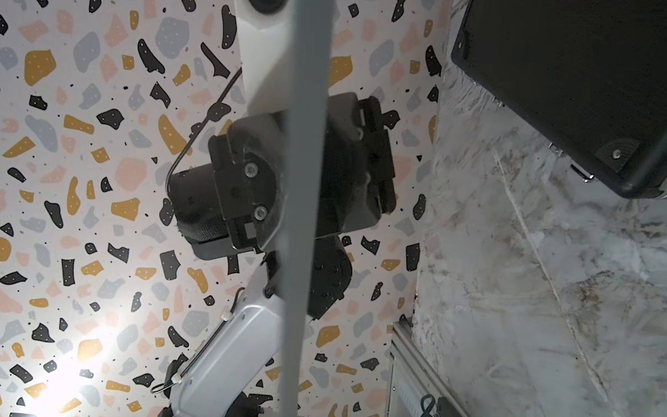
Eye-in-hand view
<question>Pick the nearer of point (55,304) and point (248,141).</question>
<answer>point (248,141)</answer>
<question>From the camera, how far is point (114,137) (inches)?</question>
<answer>25.2</answer>
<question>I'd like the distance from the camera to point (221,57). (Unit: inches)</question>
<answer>25.7</answer>
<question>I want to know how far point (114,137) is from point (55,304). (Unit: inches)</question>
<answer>13.2</answer>
